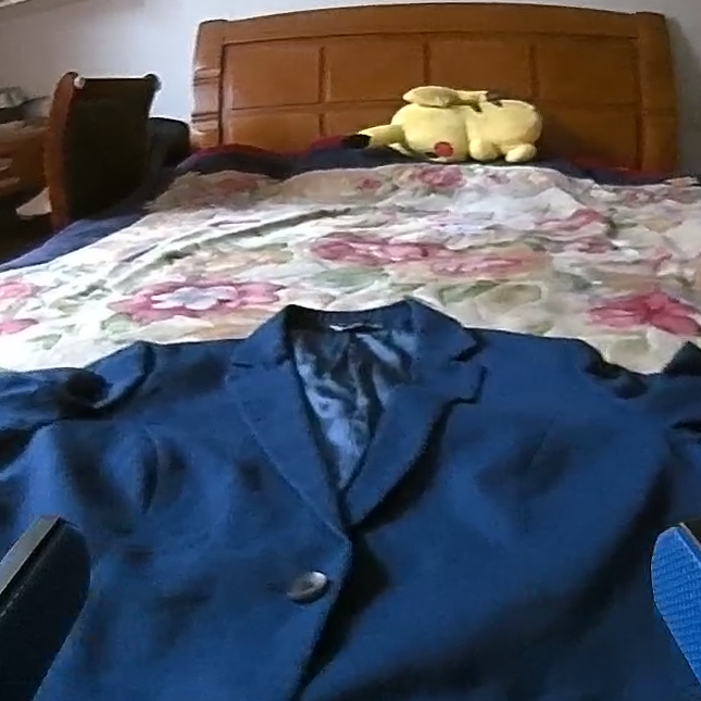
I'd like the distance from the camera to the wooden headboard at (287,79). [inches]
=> 73.5 inches.
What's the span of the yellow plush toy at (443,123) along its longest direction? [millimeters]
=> 372 millimeters.
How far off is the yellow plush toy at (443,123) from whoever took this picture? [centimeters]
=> 162.9 centimeters.
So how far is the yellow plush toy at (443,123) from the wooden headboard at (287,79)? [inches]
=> 21.0 inches.
